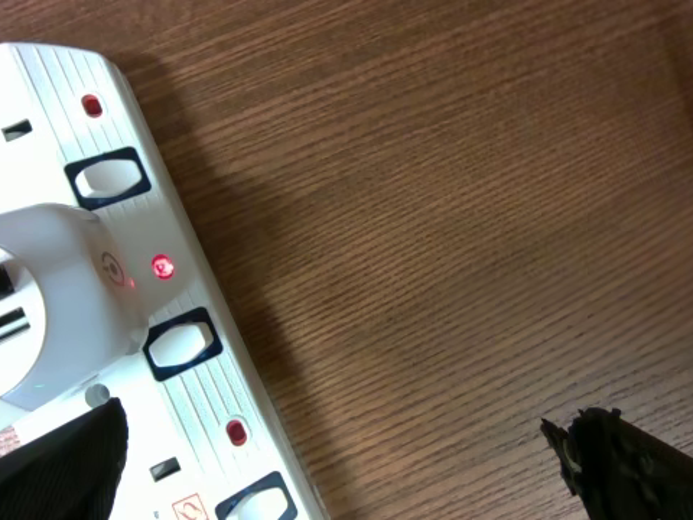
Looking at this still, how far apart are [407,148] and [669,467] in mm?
123

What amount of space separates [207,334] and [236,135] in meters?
0.07

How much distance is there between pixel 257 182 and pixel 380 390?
8.3 centimetres

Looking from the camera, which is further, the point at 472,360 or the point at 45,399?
the point at 472,360

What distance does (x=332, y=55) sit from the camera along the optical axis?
166mm

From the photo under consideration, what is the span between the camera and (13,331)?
0.10 m

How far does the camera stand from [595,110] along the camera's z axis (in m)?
0.17

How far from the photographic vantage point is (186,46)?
16.6 centimetres

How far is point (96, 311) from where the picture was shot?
10.9 cm

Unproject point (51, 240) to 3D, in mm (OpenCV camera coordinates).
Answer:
(-68, -4, 108)

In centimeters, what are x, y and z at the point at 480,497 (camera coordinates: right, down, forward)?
(4.6, 8.2, 15.9)

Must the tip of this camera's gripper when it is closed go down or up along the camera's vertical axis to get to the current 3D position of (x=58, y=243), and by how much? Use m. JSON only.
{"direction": "up", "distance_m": 0.038}

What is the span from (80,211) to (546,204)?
0.15 metres

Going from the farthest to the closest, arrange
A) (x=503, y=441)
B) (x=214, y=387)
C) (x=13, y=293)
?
(x=503, y=441), (x=214, y=387), (x=13, y=293)

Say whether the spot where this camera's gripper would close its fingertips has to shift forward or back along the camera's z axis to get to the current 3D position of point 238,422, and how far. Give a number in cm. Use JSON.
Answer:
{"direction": "forward", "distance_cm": 4.6}

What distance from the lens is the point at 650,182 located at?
165 millimetres

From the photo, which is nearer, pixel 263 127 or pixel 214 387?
pixel 214 387

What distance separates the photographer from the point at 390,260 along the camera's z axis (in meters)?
0.16

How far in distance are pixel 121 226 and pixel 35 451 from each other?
0.08 meters

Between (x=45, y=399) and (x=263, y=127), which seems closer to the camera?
(x=45, y=399)

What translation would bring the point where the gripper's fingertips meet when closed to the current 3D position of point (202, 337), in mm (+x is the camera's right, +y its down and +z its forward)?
(-43, -12, 44)

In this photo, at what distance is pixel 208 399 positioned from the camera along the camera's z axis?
0.456 feet

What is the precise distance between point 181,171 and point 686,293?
18.4 centimetres

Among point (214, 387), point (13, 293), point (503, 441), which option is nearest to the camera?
point (13, 293)

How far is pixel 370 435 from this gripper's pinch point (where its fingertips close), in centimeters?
7.0

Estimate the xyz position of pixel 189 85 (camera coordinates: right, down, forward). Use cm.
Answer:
(-5.5, -6.1, 16.5)

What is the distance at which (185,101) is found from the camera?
16.5 cm
